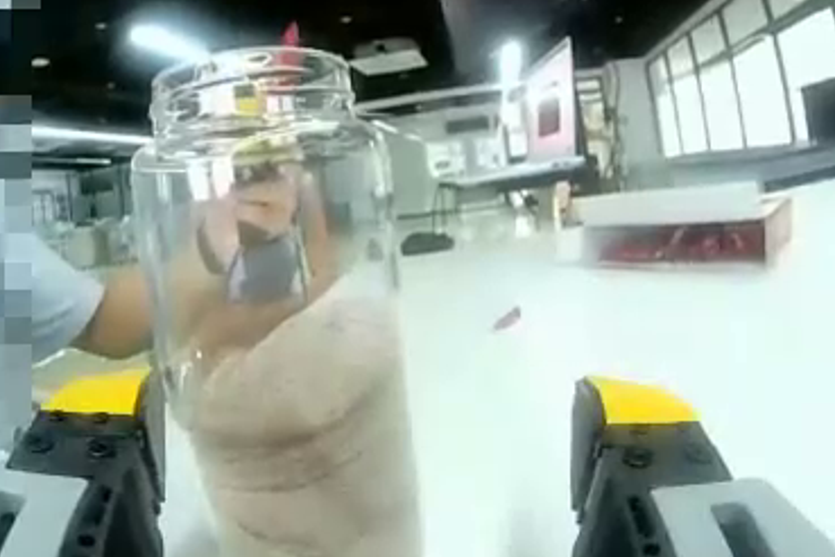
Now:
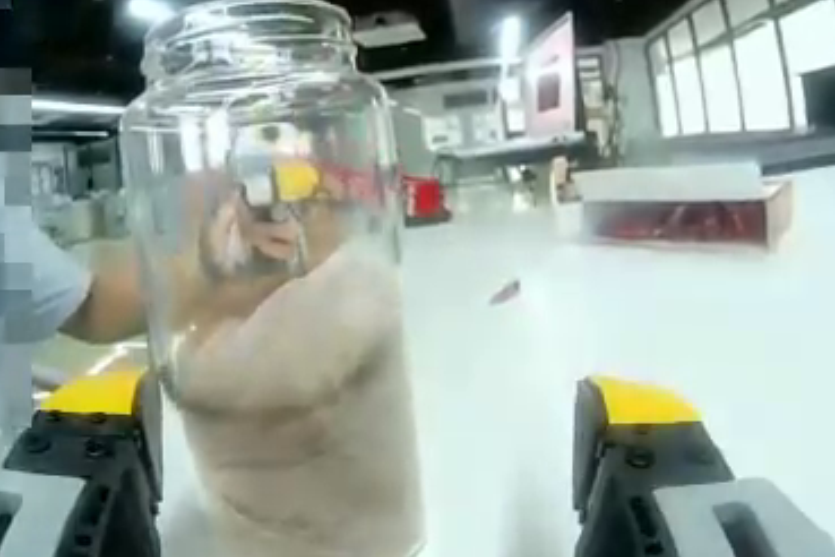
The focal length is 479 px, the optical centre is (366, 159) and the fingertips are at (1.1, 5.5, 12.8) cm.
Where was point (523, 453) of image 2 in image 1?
[523, 478]
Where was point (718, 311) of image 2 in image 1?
[716, 331]
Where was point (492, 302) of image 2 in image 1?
[493, 328]
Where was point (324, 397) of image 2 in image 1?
[328, 423]
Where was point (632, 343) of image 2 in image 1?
[632, 362]
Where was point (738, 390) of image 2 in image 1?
[739, 406]
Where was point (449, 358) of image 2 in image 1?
[449, 385]
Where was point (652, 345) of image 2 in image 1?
[650, 367]
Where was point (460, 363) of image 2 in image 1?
[463, 389]
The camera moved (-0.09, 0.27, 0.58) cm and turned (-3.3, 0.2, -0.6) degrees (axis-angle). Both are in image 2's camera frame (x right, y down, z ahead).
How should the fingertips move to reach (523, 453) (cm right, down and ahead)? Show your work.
Same point in image 1: (523, 478)
Lens distortion: too large to triangulate
Depth by eye ≈ 16.2 cm
Right of the camera ≈ 6.4 cm
Down from the camera ≈ 12.1 cm
Offset = (right, down, depth) - fingertips = (6.4, 12.1, 16.2) - (1.1, 5.5, 12.8) = (5.3, 6.6, 3.4) cm
Between the fingers? no
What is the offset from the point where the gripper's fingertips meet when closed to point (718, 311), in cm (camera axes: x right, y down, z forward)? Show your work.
Same point in image 1: (716, 331)
Lens distortion: too large to triangulate
Depth by eye ≈ 24.8 cm
Right of the camera ≈ 23.8 cm
Down from the camera ≈ 10.3 cm
Offset = (right, down, depth) - fingertips = (23.8, 10.3, 24.8) - (1.1, 5.5, 12.8) = (22.7, 4.8, 12.0) cm
Between the fingers? no
